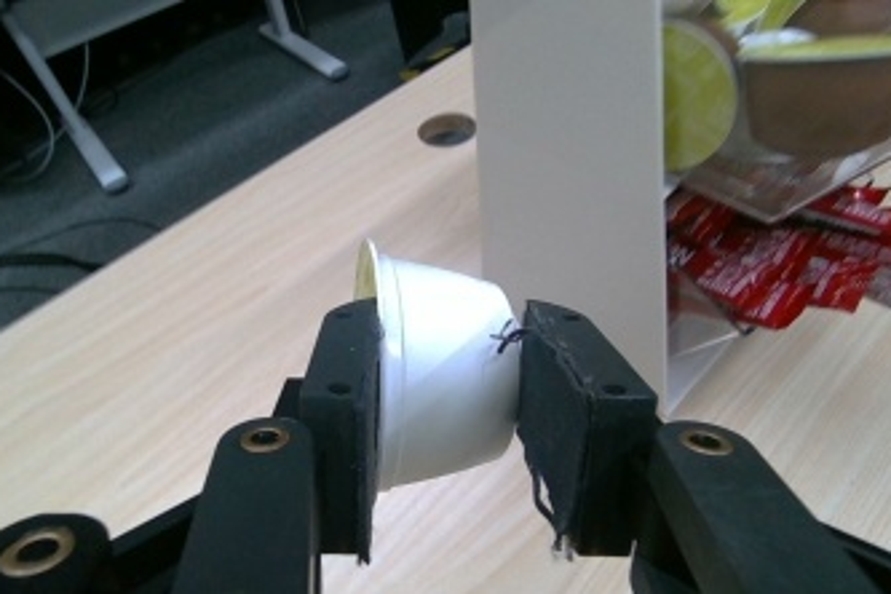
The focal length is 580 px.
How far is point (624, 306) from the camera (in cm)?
27.1
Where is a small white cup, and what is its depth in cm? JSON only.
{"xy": [448, 381], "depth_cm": 10.0}
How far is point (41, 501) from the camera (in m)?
0.318
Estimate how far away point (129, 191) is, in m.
1.636
